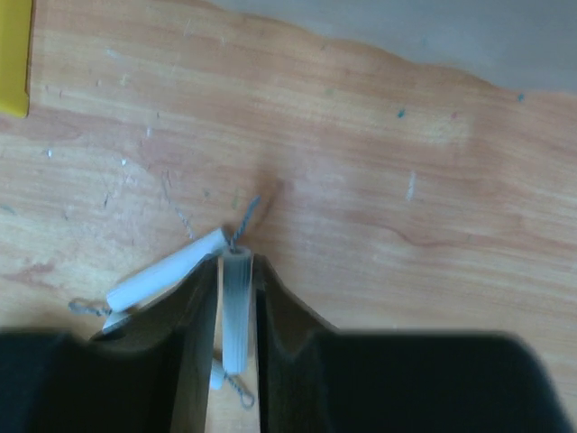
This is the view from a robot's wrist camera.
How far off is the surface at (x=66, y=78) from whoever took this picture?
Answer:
139 mm
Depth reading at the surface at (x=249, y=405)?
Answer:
174 mm
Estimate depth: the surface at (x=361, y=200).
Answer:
159 mm
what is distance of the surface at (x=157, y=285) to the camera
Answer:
154 mm
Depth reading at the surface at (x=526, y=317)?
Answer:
176 mm
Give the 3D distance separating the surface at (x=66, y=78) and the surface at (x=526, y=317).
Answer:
212 mm
